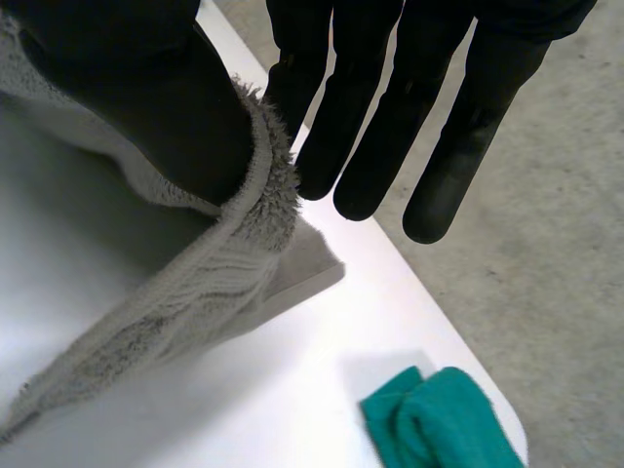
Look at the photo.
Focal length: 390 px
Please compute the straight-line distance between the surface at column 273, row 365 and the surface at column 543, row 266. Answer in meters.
0.490m
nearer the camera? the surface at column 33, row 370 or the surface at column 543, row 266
the surface at column 33, row 370
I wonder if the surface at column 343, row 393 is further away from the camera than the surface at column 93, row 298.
yep
